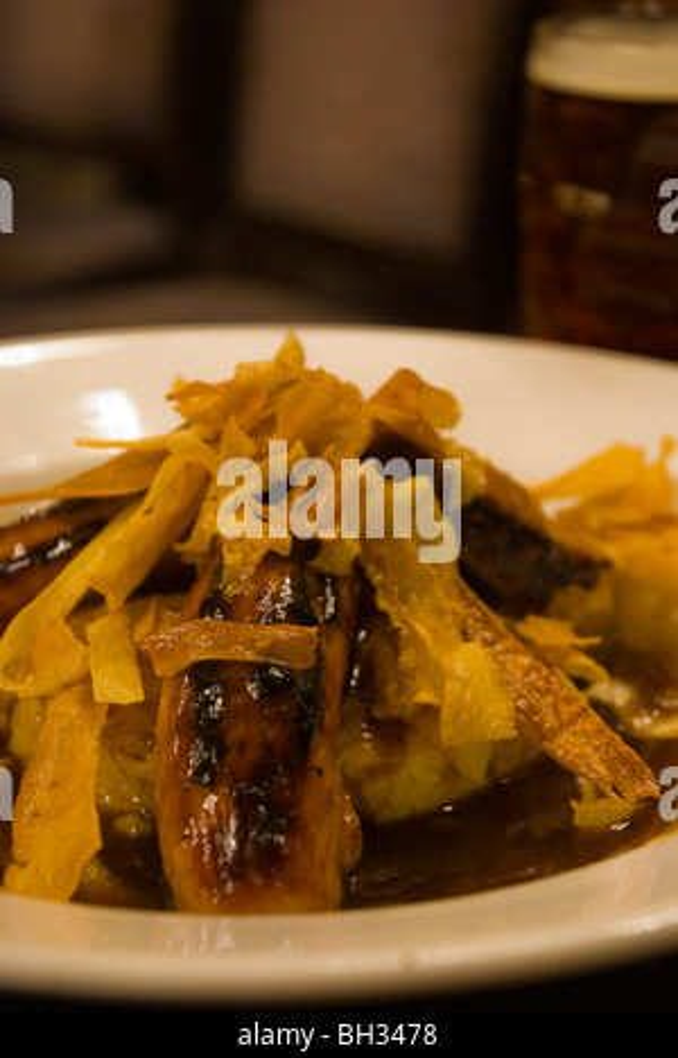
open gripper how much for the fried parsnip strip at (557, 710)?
The fried parsnip strip at (557, 710) is roughly 0.012 metres across.
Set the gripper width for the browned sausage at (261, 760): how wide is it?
A grasp on the browned sausage at (261, 760) requires a jaw opening of about 0.030 metres.
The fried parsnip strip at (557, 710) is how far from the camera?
Measured from the camera, the fried parsnip strip at (557, 710) is 0.360 metres away.
